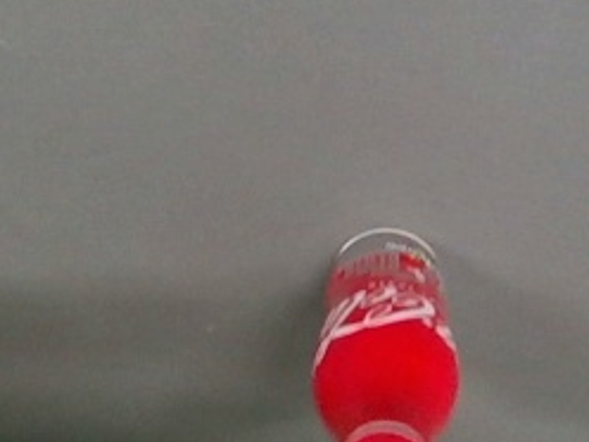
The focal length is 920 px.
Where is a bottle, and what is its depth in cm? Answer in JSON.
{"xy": [388, 362], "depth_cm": 29.4}
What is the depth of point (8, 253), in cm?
41.8
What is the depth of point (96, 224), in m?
0.413
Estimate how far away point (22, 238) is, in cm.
41.6
